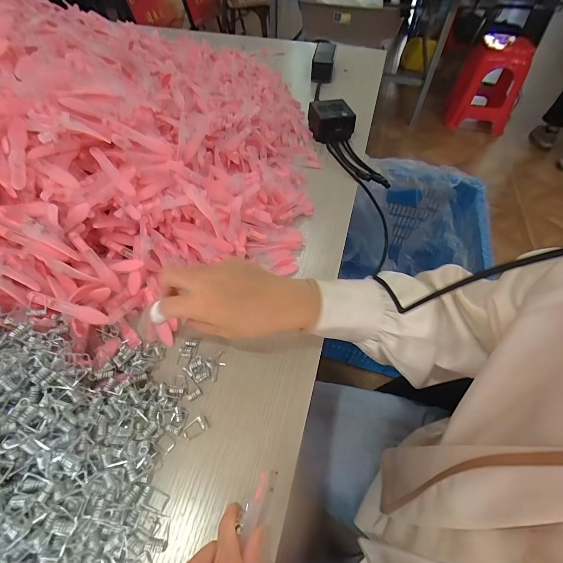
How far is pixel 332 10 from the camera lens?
1.49 metres

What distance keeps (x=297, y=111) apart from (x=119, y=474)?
688 mm

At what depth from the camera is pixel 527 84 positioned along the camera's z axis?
1.86 meters

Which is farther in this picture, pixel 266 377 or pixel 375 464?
pixel 375 464

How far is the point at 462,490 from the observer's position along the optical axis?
0.24 m

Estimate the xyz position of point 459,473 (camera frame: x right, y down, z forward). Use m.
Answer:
(0.143, 0.154, 0.248)

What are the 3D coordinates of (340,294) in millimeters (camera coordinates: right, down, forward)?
(58, 13, 306)

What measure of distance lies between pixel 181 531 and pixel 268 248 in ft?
1.02

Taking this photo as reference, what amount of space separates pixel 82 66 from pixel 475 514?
578 mm

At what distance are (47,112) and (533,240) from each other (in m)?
1.92

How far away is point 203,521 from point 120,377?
0.15 meters

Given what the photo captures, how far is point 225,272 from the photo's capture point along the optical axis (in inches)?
11.33

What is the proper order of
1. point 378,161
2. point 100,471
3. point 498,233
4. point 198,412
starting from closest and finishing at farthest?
point 100,471 → point 198,412 → point 378,161 → point 498,233

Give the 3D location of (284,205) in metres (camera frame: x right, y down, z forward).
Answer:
(0.004, -0.113, 0.462)

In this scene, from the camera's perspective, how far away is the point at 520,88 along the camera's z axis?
1847mm

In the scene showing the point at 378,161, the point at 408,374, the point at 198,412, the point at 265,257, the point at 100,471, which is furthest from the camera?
the point at 378,161

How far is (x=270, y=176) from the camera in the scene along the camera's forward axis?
46.6 centimetres

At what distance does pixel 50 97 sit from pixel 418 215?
1.22m

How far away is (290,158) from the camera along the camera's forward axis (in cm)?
56.2

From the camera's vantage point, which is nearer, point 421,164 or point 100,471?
point 100,471

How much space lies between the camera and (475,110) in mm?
2031

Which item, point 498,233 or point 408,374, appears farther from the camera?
point 498,233

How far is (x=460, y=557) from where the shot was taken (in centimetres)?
22.2
